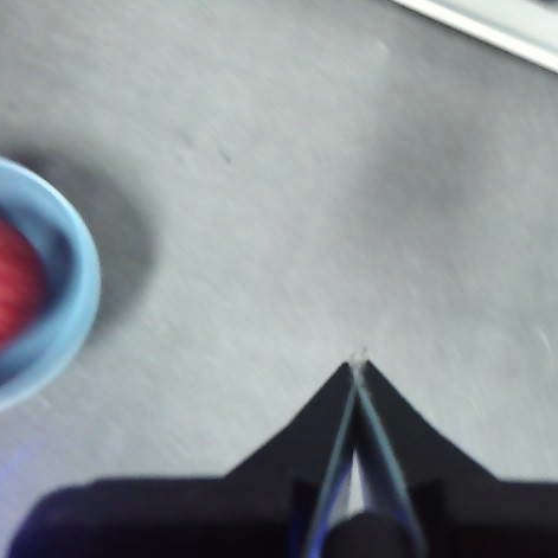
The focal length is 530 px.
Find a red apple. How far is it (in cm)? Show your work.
Location: (8, 288)
Opposite edges: (7, 223), (7, 342)
Size in the image = 342 − 223 = 119 px
Real size ≈ 5.6 cm
Depth = focal length × real size ÷ size in the image = 530 × 5.6 ÷ 119 = 24.9 cm
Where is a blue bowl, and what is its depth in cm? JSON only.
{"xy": [6, 190], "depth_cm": 25.9}
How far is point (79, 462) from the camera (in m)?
0.288
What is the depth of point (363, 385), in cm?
11.3
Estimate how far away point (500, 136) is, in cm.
38.3
